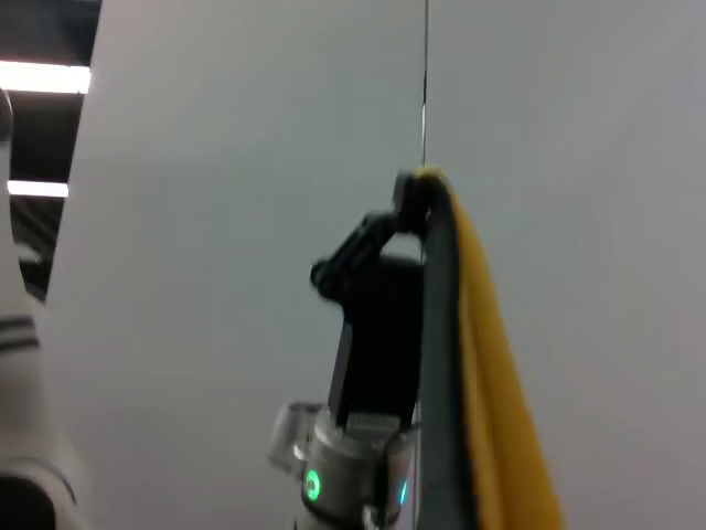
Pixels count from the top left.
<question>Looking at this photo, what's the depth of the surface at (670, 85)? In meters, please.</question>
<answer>around 0.842 m</answer>
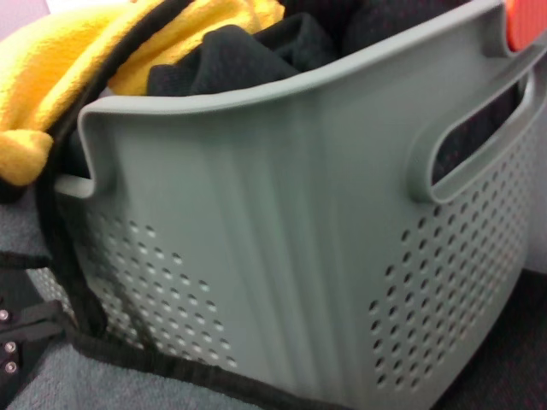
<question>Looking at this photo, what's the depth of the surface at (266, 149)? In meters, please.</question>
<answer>around 0.146 m</answer>
